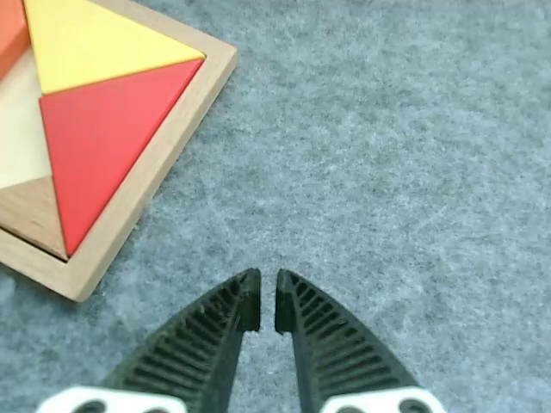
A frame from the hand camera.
[request] Could you estimate how far point <203, 110> is from the camera, in cm? Leave out the unit.
[reply] 16.4
[request] From the camera, how far is point <282, 338>, in cm? Leave out the unit.
[reply] 14.4
[request] Now find how far point <282, 338> is from point <3, 197>. Report lengths in cm. Leave out the unit.
[reply] 11.6
[request] What's the z-distance of point <183, 299> from the camera, in cm? Leave out the unit.
[reply] 14.6
[request] Say which is more distant from the camera: point <3, 197> or point <239, 82>.
[reply] point <239, 82>
[request] What is the depth value of point <3, 219>, in cm? Leave out the unit.
[reply] 14.2
